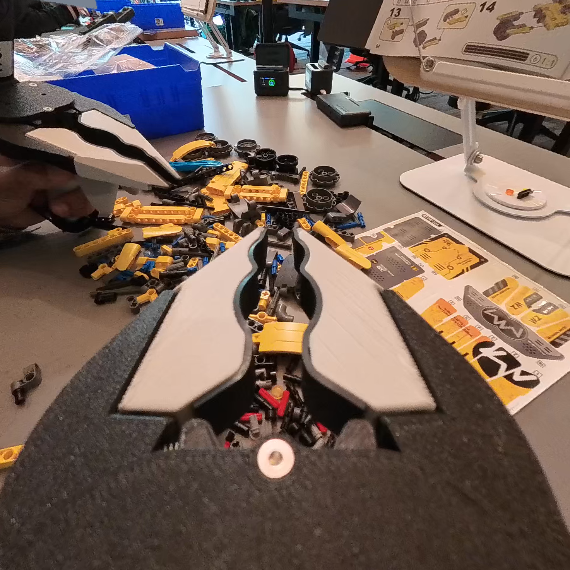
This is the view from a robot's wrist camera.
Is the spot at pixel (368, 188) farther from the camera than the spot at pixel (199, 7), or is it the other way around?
The spot at pixel (199, 7).
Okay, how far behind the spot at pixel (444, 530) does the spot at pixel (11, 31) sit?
About 165 mm.
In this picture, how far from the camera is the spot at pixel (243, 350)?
About 78 mm.
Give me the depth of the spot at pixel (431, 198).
About 366 mm.
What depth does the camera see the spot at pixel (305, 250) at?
About 118 mm.
